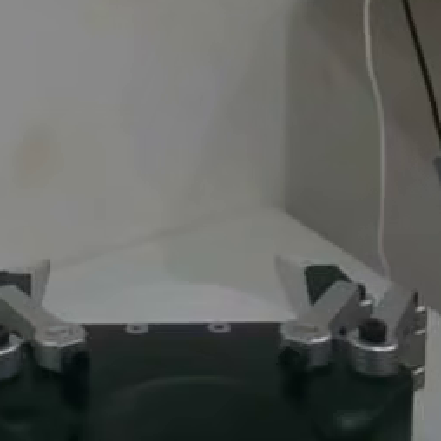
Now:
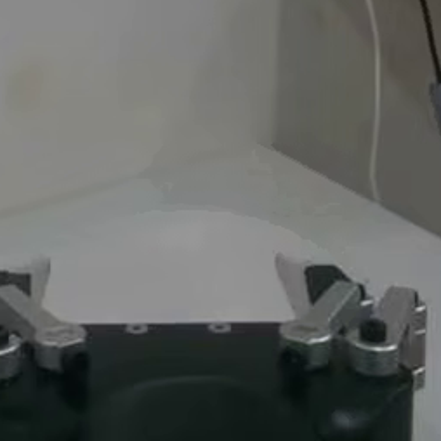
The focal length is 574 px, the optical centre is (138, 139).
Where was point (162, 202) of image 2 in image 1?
[169, 269]
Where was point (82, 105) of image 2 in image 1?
[90, 169]
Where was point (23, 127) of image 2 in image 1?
[31, 192]
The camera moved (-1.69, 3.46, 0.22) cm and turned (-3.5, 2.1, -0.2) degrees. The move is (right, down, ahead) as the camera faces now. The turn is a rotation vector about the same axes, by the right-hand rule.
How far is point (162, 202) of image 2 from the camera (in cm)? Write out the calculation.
Same point in image 1: (169, 269)
Lens distortion: small
With the camera's turn undone = (169, 269) rotated by (3.5, -2.1, 0.2) degrees = (147, 233)
Shift in y = 233 - 202 = 31 px
Pixels from centre = 233 - 139 = 94 px
Depth = (focal length · move down - pixels from centre · move ahead) / shift = (574 · 3.46 - 94 · 0.22) / 31 = (1986.04 - 20.68) / 31 = 1965.36 / 31 = 63.4 cm
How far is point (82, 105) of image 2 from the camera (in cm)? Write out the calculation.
Same point in image 1: (90, 169)
Lens distortion: small
With the camera's turn undone = (90, 169) rotated by (3.5, -2.1, 0.2) degrees = (69, 134)
Shift in y = 134 - 105 = 29 px
Pixels from centre = 134 - 139 = -5 px
Depth = (focal length · move down - pixels from centre · move ahead) / shift = (574 · 3.46 - (-5) · 0.22) / 29 = (1986.04 - (-1.1)) / 29 = 1987.14 / 29 = 68.5 cm
